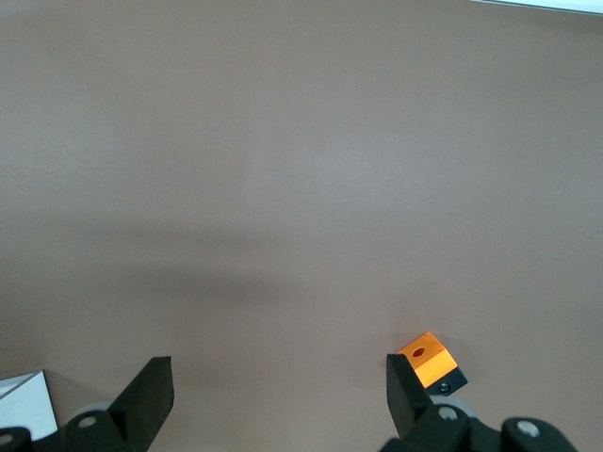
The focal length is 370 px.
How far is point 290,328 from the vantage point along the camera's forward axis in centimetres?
60.6

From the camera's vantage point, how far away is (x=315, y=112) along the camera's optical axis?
57.4 cm

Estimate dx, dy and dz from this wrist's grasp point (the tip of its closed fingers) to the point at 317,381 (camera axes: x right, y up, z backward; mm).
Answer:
(33, -202, -451)

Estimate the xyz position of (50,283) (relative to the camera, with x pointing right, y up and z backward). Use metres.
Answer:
(-0.416, -0.093, -0.593)

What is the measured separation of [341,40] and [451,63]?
0.178 metres

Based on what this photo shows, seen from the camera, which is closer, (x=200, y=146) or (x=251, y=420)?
(x=200, y=146)

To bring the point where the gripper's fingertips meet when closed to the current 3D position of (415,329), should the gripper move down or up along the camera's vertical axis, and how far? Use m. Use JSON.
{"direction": "down", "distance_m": 0.111}

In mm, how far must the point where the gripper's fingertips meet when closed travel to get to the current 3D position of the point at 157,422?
54

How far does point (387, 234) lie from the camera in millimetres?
594

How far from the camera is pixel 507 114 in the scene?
0.580m

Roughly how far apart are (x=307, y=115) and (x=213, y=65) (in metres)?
0.165

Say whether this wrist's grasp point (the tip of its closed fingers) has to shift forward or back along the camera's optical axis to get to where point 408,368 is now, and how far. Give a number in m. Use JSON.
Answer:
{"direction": "back", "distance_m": 0.026}

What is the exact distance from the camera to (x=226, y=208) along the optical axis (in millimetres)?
586

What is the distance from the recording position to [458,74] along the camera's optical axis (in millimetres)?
573

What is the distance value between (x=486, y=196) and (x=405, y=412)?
548 mm

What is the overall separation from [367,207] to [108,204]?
0.417 meters

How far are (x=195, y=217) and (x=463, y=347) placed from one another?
496mm

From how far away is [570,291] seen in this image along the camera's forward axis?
0.607 metres

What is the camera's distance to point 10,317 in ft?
1.957

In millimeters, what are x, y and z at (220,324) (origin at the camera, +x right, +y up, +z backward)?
(-137, -161, -603)

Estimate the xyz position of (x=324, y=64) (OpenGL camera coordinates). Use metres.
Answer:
(0.033, 0.255, -0.567)

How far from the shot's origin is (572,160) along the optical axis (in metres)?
0.588

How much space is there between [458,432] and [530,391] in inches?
26.44

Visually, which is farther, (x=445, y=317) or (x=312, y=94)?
(x=445, y=317)
